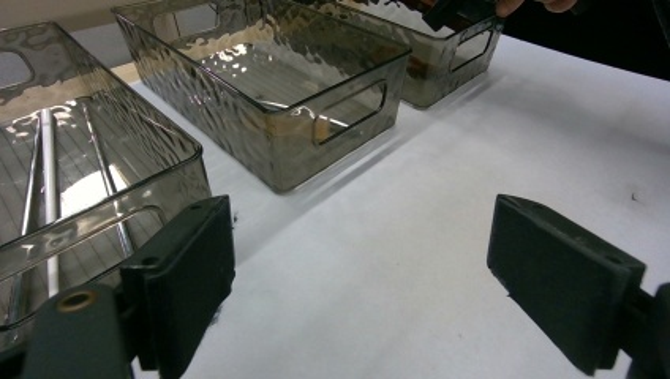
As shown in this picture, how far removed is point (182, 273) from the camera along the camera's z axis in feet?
0.221

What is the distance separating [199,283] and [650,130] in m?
0.462

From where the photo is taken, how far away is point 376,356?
0.187m

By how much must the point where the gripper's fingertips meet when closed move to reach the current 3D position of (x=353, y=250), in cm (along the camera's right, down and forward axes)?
(0.3, 3.4, 12.2)

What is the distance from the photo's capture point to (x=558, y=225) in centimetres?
7.6

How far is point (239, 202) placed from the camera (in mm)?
263

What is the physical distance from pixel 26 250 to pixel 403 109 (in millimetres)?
318

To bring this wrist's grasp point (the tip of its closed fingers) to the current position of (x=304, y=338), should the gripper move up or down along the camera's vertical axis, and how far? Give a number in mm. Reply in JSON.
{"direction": "down", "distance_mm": 76}

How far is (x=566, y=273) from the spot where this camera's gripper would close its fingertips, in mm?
58

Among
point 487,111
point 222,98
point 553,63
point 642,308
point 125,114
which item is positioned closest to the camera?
point 642,308

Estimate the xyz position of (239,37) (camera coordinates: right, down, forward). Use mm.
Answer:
(-126, -202, 451)

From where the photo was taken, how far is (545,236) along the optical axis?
0.076 metres

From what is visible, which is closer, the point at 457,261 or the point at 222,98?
the point at 457,261

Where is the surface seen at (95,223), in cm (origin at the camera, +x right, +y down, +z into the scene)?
(-11.3, 1.6, 16.0)

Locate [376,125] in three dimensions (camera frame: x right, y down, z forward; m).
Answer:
(0.038, -0.059, 0.313)

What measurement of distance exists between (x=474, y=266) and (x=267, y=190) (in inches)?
6.36

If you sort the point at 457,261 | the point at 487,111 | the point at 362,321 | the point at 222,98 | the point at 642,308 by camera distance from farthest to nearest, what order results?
the point at 487,111
the point at 222,98
the point at 457,261
the point at 362,321
the point at 642,308

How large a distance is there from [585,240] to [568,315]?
0.016m

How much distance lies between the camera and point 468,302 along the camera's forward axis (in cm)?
21.1

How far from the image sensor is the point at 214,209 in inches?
3.41

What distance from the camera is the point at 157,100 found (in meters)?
0.361

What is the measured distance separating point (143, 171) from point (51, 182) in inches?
2.62

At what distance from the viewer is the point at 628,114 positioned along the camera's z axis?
0.375 metres

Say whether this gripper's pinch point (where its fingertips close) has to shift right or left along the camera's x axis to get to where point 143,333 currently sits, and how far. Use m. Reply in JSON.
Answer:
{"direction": "left", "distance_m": 0.046}

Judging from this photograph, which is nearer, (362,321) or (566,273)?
(566,273)

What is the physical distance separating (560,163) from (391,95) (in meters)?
0.167

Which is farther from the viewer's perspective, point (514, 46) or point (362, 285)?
point (514, 46)
